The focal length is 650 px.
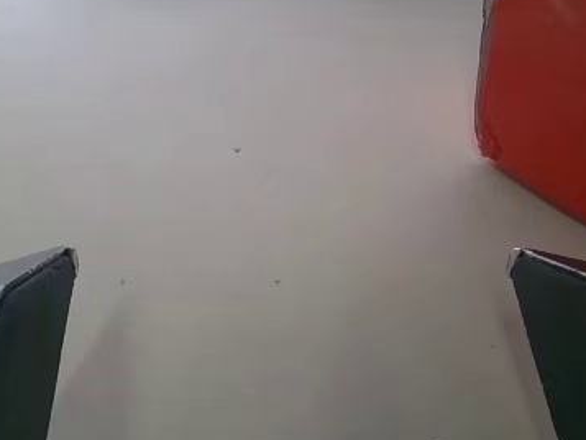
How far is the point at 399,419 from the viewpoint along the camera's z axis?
104 millimetres

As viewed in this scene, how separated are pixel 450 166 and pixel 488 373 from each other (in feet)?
0.21

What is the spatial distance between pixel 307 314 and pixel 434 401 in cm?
2.8

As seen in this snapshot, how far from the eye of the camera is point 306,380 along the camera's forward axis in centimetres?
11.1

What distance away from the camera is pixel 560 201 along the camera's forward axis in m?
0.15

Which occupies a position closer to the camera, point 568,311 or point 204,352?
point 568,311

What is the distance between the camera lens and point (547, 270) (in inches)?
3.79

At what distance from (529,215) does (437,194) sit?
0.02 metres

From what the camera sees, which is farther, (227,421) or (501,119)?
(501,119)

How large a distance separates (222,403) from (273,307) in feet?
0.08

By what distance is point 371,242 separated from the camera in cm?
14.0

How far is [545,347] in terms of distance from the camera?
0.09 meters

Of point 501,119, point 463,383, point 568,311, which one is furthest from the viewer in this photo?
point 501,119

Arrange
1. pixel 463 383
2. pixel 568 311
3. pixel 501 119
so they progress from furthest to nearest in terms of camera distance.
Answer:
pixel 501 119 > pixel 463 383 > pixel 568 311

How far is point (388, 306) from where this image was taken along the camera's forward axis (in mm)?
124

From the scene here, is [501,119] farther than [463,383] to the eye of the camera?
Yes

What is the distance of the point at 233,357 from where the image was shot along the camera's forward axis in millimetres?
115

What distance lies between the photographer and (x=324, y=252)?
0.14 m

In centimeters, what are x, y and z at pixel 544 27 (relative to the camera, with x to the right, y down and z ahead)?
(5.1, -4.0, 13.8)

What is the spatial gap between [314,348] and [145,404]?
31 millimetres

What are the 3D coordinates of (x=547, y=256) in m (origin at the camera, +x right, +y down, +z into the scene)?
(0.037, 0.005, 0.098)

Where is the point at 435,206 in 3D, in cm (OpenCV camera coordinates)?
(3.2, -0.3, 15.0)
